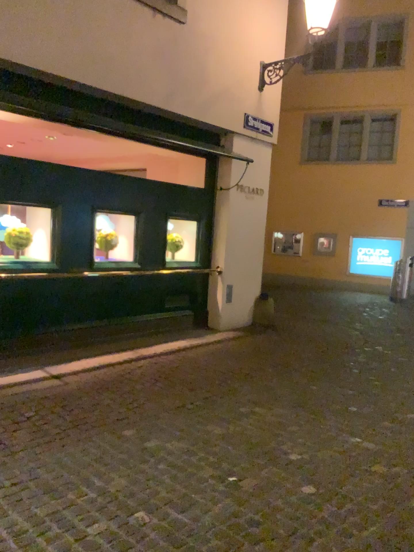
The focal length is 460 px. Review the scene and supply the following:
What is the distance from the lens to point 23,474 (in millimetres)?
2861

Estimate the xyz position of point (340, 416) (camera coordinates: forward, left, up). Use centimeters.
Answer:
(400, -116, -126)

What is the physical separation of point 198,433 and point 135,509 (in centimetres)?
107

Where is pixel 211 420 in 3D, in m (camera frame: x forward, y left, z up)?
(3.81, -0.04, -1.24)

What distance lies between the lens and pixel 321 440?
11.5ft

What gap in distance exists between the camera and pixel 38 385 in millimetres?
4316

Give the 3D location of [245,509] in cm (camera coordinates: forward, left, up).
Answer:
(258, -22, -133)

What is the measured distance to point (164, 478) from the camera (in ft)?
9.40

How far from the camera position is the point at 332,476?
2.98 meters

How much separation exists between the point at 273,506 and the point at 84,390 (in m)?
2.30

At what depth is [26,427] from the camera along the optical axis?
11.5 feet

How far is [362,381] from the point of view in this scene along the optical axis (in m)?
4.93

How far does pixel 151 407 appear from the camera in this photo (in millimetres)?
4031

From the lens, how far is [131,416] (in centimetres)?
382
